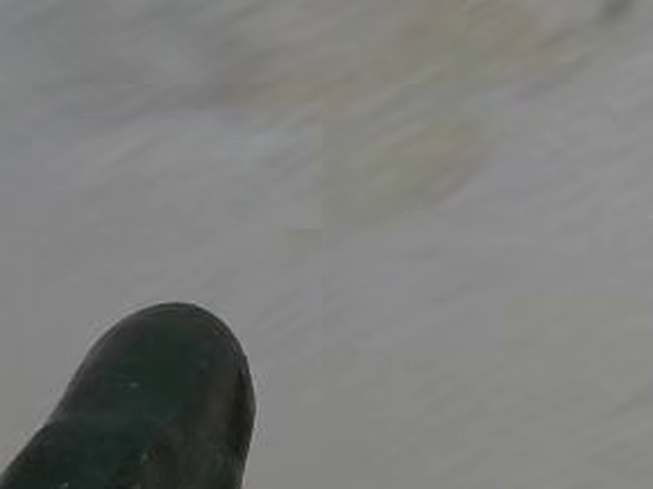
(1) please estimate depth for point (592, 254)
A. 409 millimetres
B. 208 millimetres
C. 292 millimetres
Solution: B
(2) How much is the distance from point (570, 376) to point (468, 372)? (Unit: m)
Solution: 0.030 metres
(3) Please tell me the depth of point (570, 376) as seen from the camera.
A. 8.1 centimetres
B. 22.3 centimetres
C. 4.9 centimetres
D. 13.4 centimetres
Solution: B
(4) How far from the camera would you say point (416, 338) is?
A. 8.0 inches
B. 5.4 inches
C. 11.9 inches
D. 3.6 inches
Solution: A
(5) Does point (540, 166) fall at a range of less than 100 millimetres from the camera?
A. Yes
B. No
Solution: B
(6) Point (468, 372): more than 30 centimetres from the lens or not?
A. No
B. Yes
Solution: A
